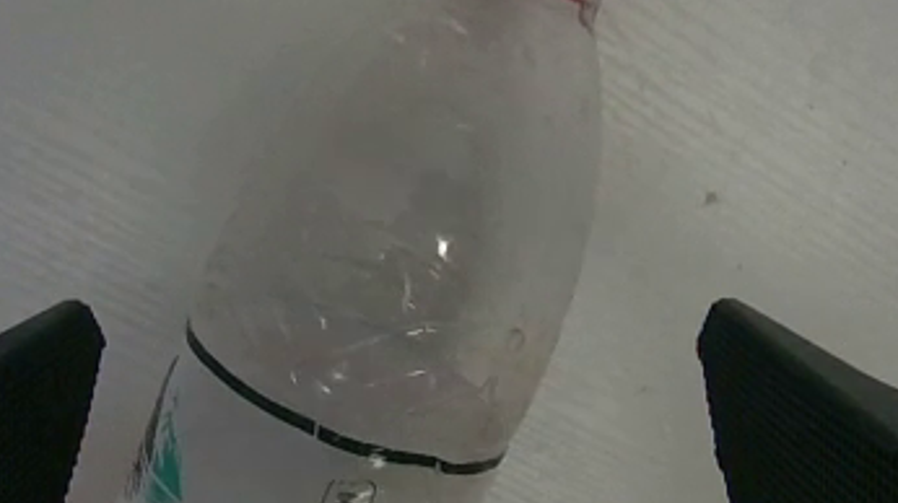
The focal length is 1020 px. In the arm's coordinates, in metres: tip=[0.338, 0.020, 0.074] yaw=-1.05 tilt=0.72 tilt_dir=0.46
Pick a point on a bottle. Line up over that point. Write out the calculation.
Bottle: at (377, 281)
Going straight down, the gripper lands at: (385, 359)
Gap right in the picture ~ -0.002 m
Gap up in the picture ~ 0.011 m
Picture right, in the arm's axes = (cos(yaw), sin(yaw)) = (cos(-1.05), sin(-1.05)) = (0.498, -0.867)
Picture up, in the arm's axes = (-sin(yaw), cos(yaw)) = (0.867, 0.498)
Move = gap right * picture right + gap up * picture up = -0.002 * (0.498, -0.867) + 0.011 * (0.867, 0.498) = (0.009, 0.007) m
Goal = tip + move = (0.338, 0.020) + (0.009, 0.007) = (0.347, 0.027) m
Distance to move = sqrt(0.009**2 + 0.007**2) = 0.011 m
Lined up already (within 0.02 m)? 0.011 < 0.02, so yes
